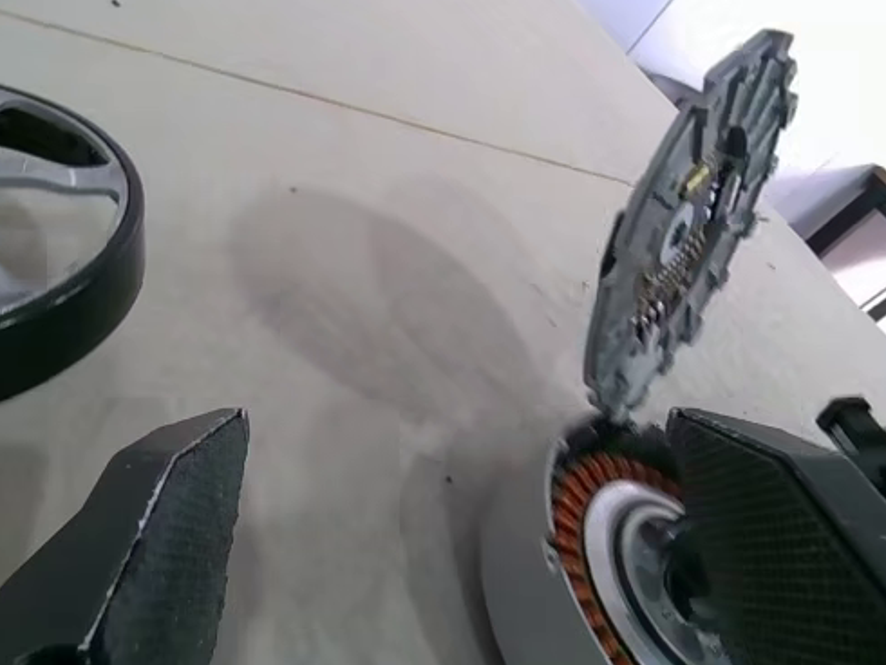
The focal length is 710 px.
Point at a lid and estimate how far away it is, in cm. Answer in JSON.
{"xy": [688, 215], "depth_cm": 15.8}
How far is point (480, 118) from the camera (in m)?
0.366
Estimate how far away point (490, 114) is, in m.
0.376
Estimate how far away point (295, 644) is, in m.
0.136
